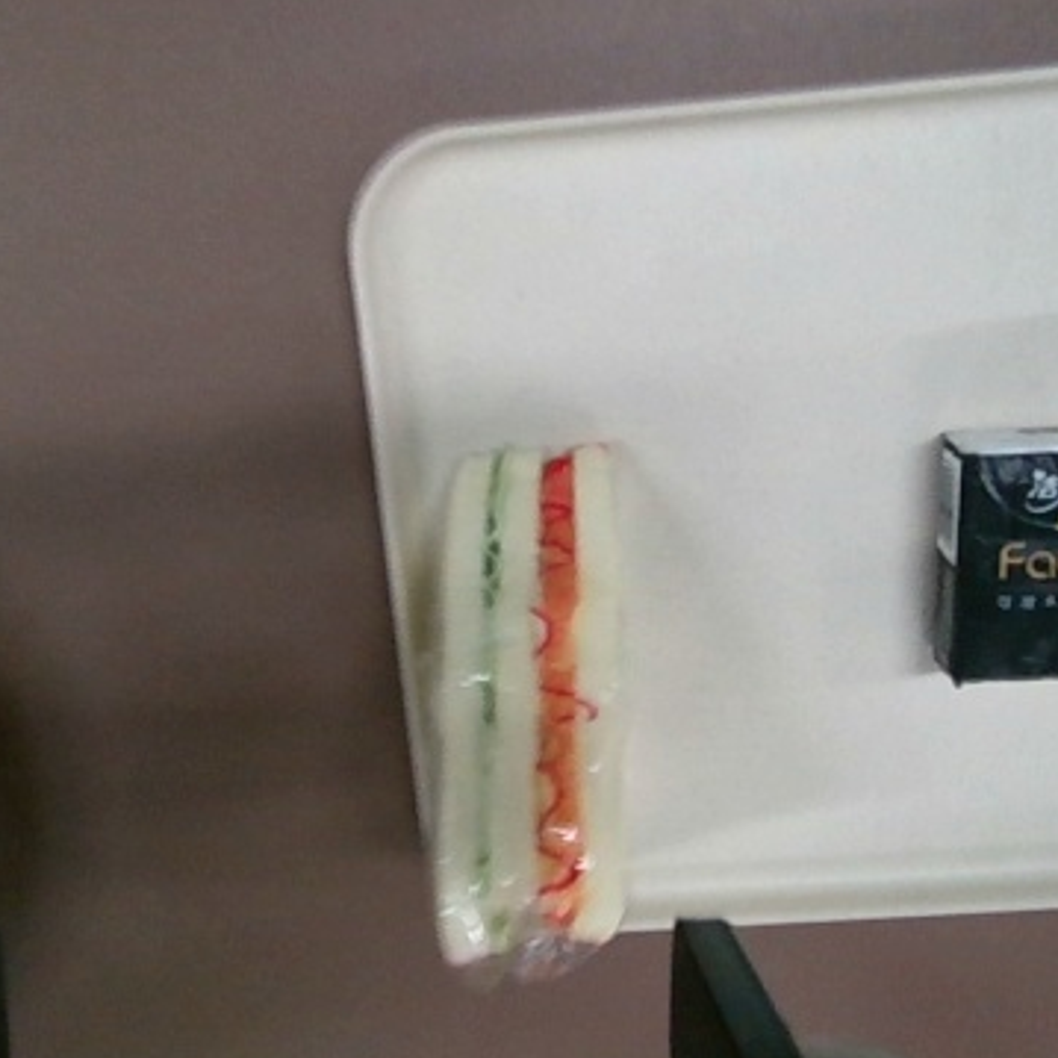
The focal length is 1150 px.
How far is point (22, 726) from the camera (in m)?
0.39
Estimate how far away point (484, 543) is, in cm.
32.3
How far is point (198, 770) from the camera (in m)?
0.40
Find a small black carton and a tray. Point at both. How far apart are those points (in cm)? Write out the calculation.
Small black carton: at (1047, 502), depth ≈ 31.9 cm
Tray: at (764, 290), depth ≈ 33.3 cm
Gap across the image ≈ 9.9 cm
Depth gap = 33.3 - 31.9 = 1.4 cm
Distance = √(gap across the image² + depth gap²) = √(9.9² + 1.4²) = 10.0 cm
